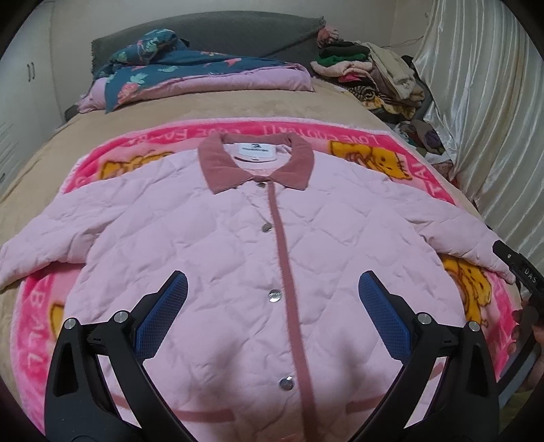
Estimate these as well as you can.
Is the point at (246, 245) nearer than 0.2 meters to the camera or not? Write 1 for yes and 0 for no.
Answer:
0
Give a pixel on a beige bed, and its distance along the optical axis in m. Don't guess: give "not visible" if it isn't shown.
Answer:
(217, 108), 0.735 meters
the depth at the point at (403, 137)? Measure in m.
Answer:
1.286 meters.
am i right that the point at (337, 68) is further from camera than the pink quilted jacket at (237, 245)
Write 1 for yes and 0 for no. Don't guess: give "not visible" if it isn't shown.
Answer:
1
